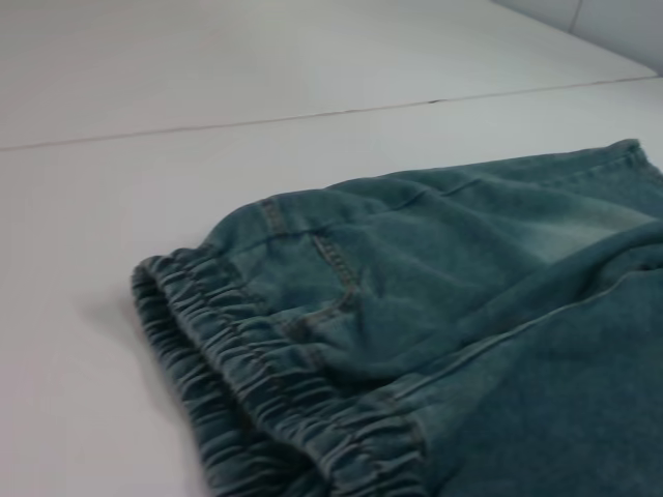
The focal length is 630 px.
Input: Compare the depth of the waistband at (260, 415) and the spot at (300, 302); which is closer to the camera?
Output: The waistband at (260, 415)
Input: Nearer to camera: the spot at (74, 300), or the spot at (511, 252)?
Output: The spot at (74, 300)
Input: What distance is the spot at (535, 136) from the camera at? Roughly is fine.
Output: 619 millimetres
Input: Identify whichever of the spot at (455, 256) and the spot at (390, 409) lies farther from the camera.
Output: The spot at (455, 256)
Input: Quick sanity check: the spot at (109, 44) more than 300 millimetres out from the camera? Reply YES or NO.
Output: YES
